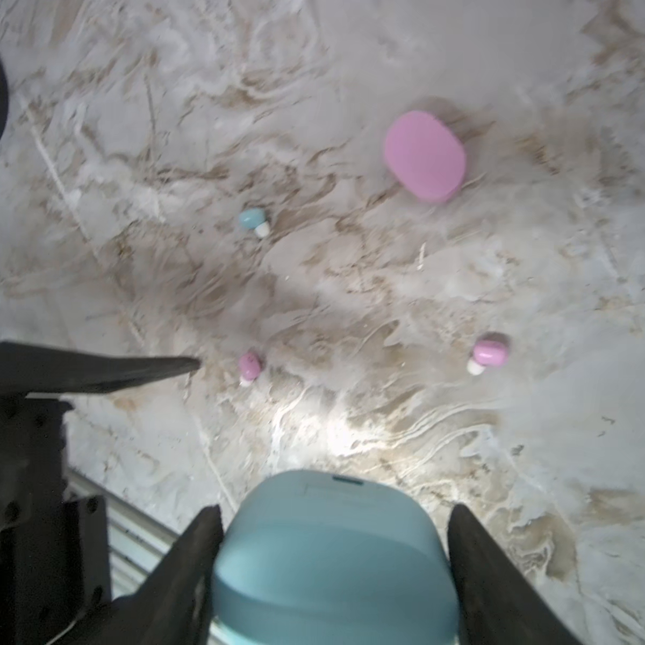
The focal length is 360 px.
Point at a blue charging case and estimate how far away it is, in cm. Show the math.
Position in the image: (330, 558)
Edges: (217, 557), (446, 557)
Size in pixels = 446 - 217 = 229 px
Actual size ≈ 5.4 cm
Depth = focal length * actual size / size in pixels = 360 * 5.4 / 229 = 8.5 cm
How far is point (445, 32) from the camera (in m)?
0.248
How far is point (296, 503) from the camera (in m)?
0.087
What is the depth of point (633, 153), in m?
0.219
